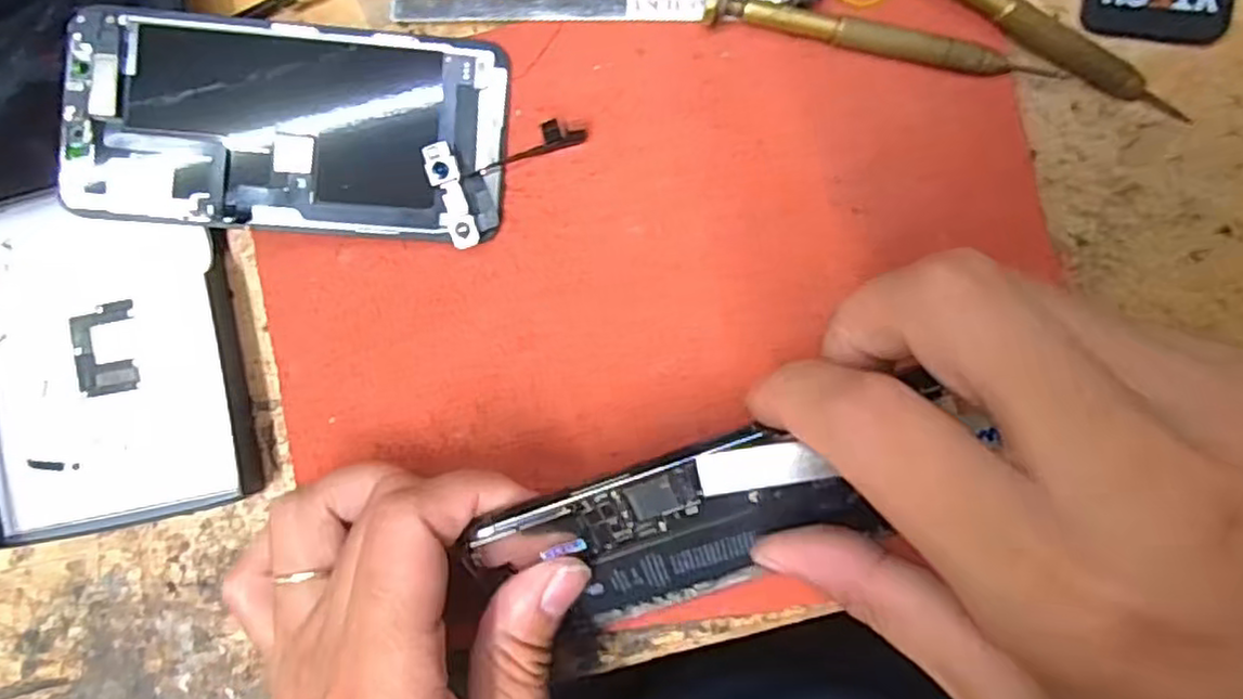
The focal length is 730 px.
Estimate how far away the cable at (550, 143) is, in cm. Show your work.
Edge pixels: (466, 174), (588, 136)
True size ≈ 4.2 cm
Apparent size = √((588 - 466)² + (174 - 136)²) = 128 px
Distance from the camera = focal length × true size / apparent size = 730 × 4.2 / 128 = 24.0 cm
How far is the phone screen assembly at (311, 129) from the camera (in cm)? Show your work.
Edge pixels: (62, 108), (504, 144)
True size ≈ 14.4 cm
Apparent size = √((504 - 62)² + (144 - 108)²) = 443 px
Distance from the camera = focal length × true size / apparent size = 730 × 14.4 / 443 = 23.7 cm
